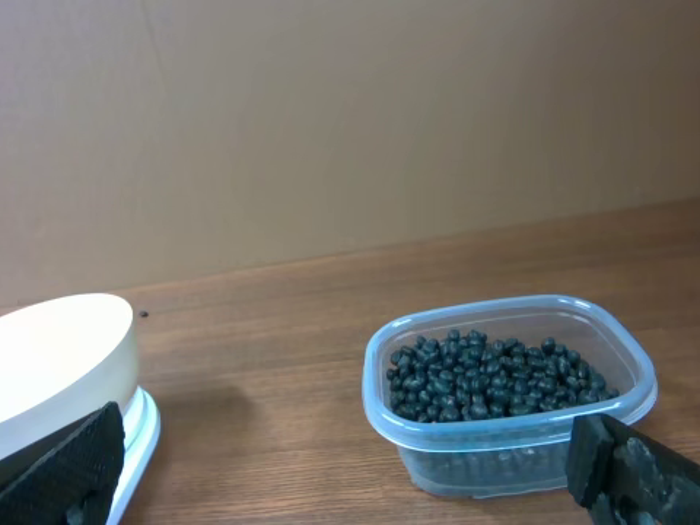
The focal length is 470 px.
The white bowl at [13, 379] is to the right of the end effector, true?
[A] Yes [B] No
[B]

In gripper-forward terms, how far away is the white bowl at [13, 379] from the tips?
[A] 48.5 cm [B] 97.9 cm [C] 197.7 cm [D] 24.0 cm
[D]

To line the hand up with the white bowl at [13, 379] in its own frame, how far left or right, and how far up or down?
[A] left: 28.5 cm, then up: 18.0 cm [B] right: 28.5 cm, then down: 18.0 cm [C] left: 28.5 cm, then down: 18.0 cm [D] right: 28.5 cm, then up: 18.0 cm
[C]

